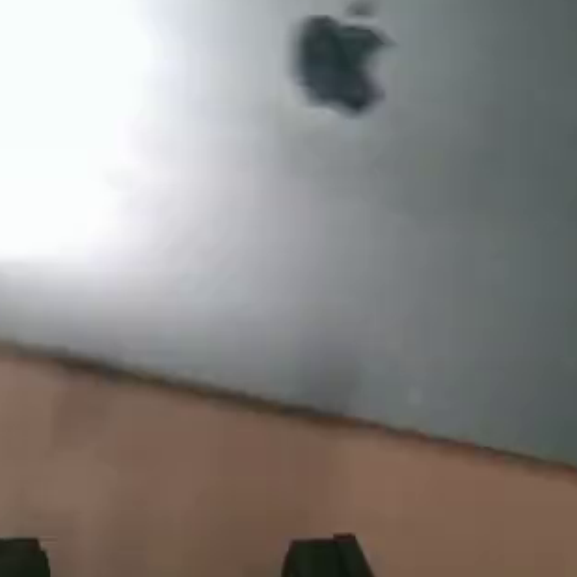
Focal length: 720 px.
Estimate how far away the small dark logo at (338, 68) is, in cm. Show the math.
Real span: about 2.9 cm
Opposite edges: (333, 106), (347, 10)
Apparent span = sqrt((347 - 333)^2 + (106 - 10)^2) = 97 px
Distance from the camera = focal length * real span / apparent span = 720 * 2.9 / 97 = 21.5 cm
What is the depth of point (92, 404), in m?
0.20
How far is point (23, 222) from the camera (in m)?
0.20
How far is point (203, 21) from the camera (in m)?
0.21
